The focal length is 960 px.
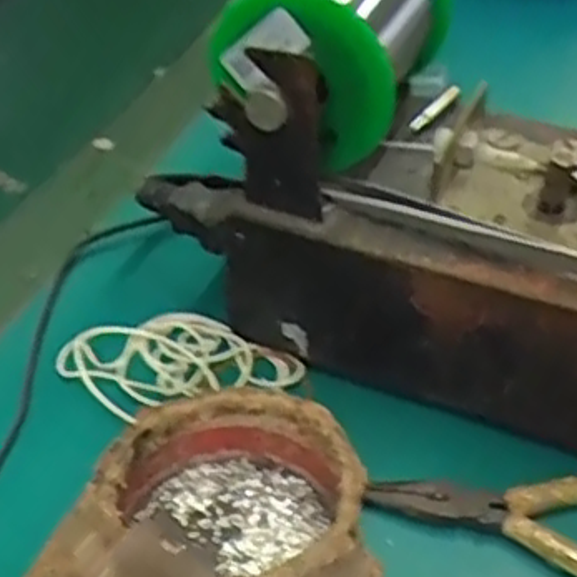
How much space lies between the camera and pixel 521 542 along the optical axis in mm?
324

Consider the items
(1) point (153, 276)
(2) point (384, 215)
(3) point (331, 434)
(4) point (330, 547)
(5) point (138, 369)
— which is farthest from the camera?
(1) point (153, 276)

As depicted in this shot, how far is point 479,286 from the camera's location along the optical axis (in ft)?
1.085

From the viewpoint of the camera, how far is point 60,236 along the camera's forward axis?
0.454 meters

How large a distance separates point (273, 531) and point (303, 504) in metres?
0.017

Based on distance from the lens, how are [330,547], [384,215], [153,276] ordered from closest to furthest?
[330,547]
[384,215]
[153,276]

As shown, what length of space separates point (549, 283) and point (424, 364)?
0.061m

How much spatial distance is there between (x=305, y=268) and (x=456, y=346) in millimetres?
62

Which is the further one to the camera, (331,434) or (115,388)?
(115,388)

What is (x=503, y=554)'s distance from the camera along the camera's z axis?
0.325m

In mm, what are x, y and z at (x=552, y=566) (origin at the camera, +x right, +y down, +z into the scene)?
(89, 94, 320)

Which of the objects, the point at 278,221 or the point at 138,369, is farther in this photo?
the point at 138,369

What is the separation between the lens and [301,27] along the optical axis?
334mm

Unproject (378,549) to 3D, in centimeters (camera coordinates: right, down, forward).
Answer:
(3.1, 9.0, 32.7)

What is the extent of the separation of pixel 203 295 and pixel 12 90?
0.656 m

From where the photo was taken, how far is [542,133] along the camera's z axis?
0.401 m

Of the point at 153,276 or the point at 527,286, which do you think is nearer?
the point at 527,286

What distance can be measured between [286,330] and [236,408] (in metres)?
0.061

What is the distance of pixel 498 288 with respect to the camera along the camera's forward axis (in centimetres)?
32.8

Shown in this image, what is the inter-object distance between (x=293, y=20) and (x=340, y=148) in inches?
2.03

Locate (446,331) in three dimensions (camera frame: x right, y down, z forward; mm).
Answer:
(57, 16, 350)

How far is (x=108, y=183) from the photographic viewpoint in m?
0.482

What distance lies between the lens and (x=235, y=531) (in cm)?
32.4
